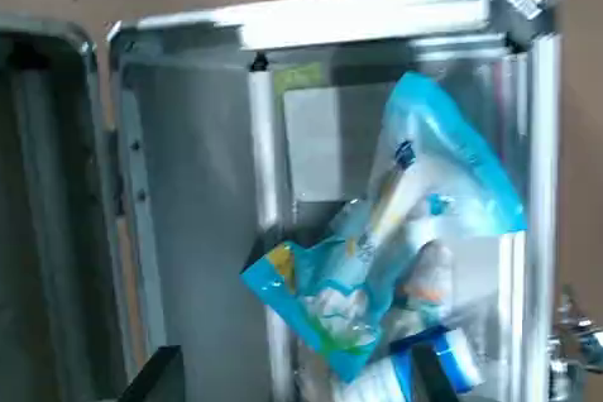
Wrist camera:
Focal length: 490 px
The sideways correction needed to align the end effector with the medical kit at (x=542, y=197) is 7.2 centimetres right.
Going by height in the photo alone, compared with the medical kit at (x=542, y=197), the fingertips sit lower.
